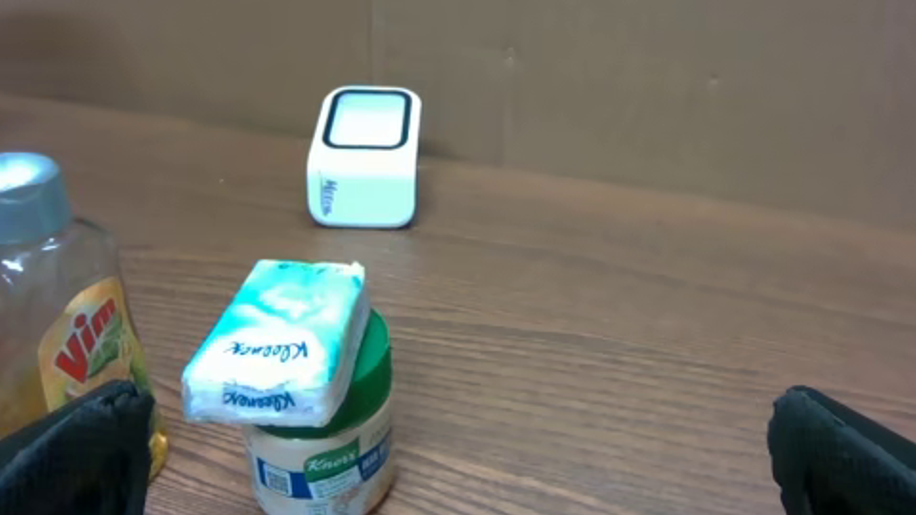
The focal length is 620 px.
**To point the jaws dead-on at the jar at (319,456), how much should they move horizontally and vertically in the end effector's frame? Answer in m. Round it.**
0.06 metres to the left / 0.13 metres down

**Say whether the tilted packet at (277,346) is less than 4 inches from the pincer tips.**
No

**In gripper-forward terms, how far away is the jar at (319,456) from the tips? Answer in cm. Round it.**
Roughly 11 centimetres

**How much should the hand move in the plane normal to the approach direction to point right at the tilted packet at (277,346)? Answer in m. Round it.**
0.07 metres to the left / 0.07 metres down

